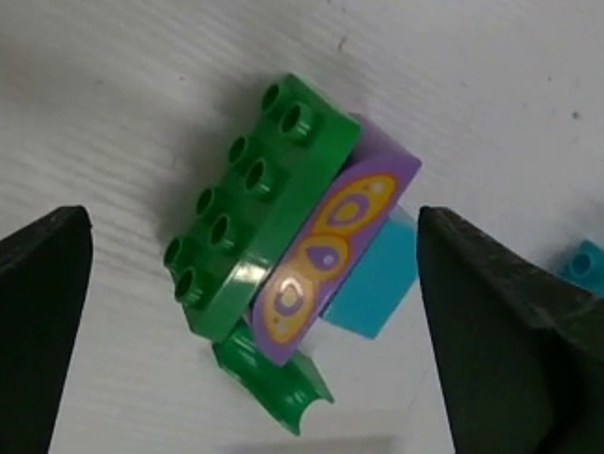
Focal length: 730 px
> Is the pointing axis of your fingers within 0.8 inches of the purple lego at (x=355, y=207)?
No.
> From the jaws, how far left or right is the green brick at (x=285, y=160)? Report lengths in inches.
right: 0.3
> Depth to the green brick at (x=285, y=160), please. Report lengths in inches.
6.7
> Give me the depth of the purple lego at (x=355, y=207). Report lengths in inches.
6.8
